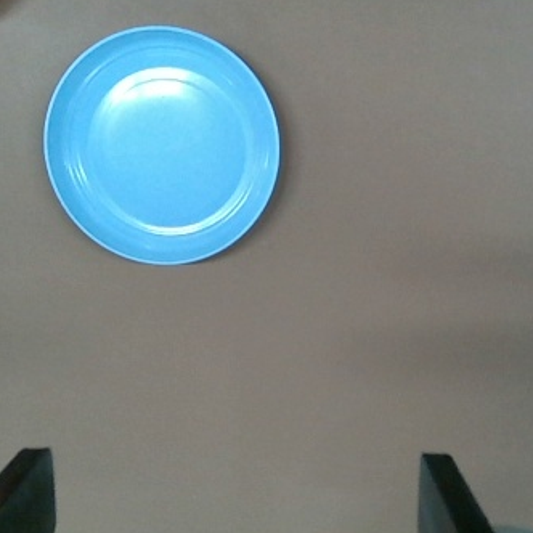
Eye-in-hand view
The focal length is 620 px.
- how far forward must the claw go to be level with the blue plate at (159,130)
Give it in millimetres. Leave out the unit.
= 381
- To line the hand up with the blue plate, how far left or right, and how far up or down? Give it in millimetres.
= left by 91 / up by 111
